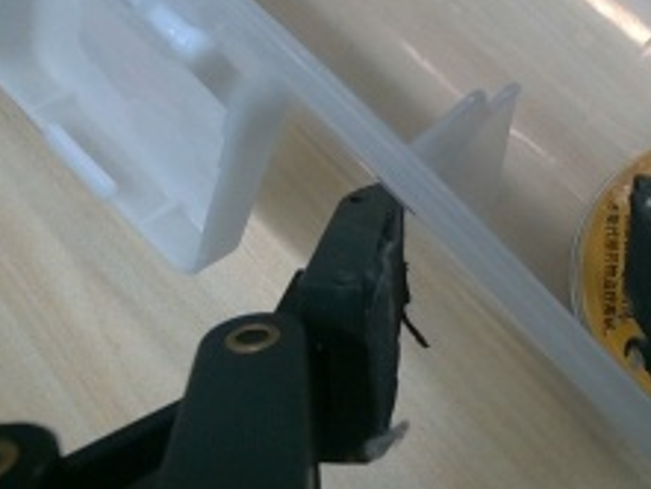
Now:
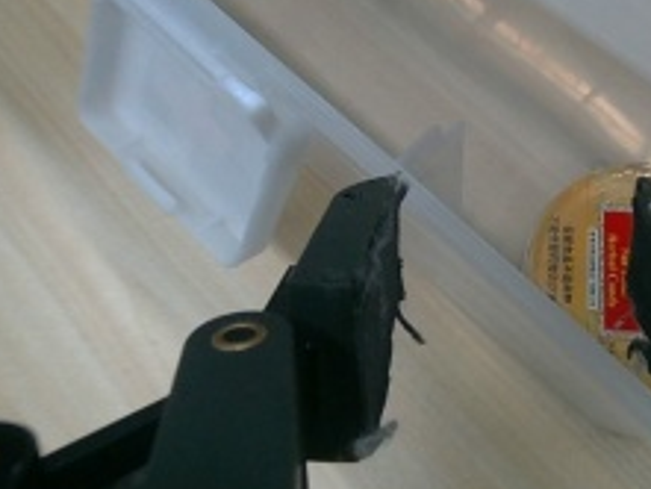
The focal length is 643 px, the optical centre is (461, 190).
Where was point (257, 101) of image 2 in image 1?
[199, 44]
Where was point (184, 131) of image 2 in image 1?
[121, 86]
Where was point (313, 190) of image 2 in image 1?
[311, 157]
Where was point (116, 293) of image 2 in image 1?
[71, 284]
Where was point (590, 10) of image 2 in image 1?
out of view
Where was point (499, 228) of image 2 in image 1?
[542, 208]
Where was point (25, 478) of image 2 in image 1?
on the gripper
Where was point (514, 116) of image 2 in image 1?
[561, 65]
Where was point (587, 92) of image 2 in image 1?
out of view
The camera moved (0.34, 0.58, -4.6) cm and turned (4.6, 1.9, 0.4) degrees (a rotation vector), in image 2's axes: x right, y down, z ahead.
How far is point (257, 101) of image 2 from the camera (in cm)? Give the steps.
Match in image 1: (199, 44)
Lens distortion: small
Corrected for the turn = (199, 44) rotated by (-4.6, -1.9, -0.4) degrees = (177, 98)
Parallax in x = 177 − 257 = -80 px
Pixels from centre = 177 − 461 = -284 px
Depth = (focal length × move right − pixels from centre × move ahead) ÷ parallax = (643 × 0.34 − (-284) × (-4.6)) ÷ (-80) = (218.62 − 1306.4) ÷ (-80) = -1087.78 ÷ (-80) = 13.6 cm
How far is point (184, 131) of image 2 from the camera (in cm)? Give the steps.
Match in image 1: (121, 86)
Lens distortion: small
Corrected for the turn = (121, 86) rotated by (-4.6, -1.9, -0.4) degrees = (96, 139)
Parallax in x = 96 − 184 = -88 px
Pixels from centre = 96 − 461 = -365 px
Depth = (focal length × move right − pixels from centre × move ahead) ÷ parallax = (643 × 0.34 − (-365) × (-4.6)) ÷ (-88) = (218.62 − 1679) ÷ (-88) = -1460.38 ÷ (-88) = 16.6 cm
